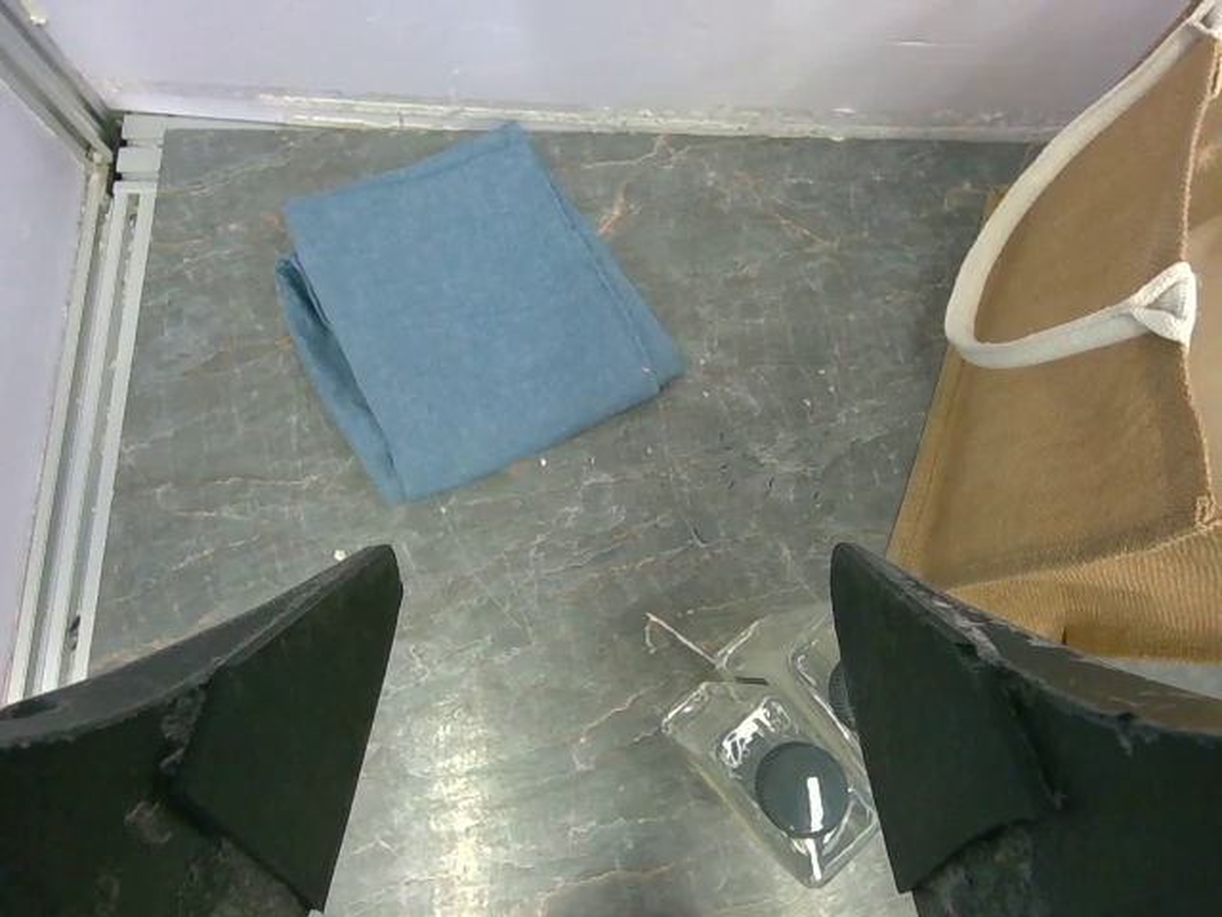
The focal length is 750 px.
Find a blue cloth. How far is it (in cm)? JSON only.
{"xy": [468, 325], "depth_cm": 49.9}
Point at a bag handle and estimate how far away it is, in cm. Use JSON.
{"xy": [1159, 306], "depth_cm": 29.2}
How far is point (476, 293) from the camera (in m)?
0.508
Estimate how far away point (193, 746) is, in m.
0.078
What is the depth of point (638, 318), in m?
0.505
